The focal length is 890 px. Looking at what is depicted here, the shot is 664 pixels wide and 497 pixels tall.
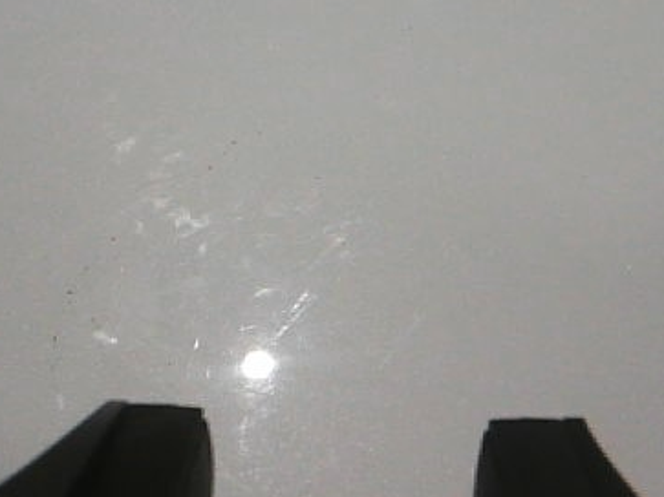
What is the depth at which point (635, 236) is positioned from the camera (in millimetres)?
364

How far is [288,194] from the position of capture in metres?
0.380

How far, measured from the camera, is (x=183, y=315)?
1.124 feet

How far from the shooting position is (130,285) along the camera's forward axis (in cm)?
35.1

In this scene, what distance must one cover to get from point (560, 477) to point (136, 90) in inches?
14.05

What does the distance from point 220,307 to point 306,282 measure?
0.035m

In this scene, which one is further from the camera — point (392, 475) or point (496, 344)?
point (496, 344)

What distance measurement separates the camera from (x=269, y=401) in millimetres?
320

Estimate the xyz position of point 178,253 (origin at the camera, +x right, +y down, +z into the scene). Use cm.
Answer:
(-6.2, 0.2, 36.1)

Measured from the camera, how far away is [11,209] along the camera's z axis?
1.237 feet

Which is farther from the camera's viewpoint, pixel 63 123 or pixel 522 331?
pixel 63 123

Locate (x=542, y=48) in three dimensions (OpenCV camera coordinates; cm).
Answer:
(10.2, -9.7, 43.6)

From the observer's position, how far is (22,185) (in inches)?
15.15

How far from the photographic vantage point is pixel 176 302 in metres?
0.346

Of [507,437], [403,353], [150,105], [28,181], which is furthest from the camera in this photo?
[150,105]

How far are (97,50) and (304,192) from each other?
13.7cm

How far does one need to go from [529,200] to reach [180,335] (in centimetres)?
15.5

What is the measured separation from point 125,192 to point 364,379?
135 mm

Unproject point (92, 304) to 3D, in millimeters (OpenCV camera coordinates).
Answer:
(-92, 21, 346)

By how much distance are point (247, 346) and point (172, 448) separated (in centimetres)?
23.2

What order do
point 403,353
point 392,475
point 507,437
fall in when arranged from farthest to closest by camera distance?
point 403,353 → point 392,475 → point 507,437

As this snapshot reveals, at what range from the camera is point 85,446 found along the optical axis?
0.327 ft
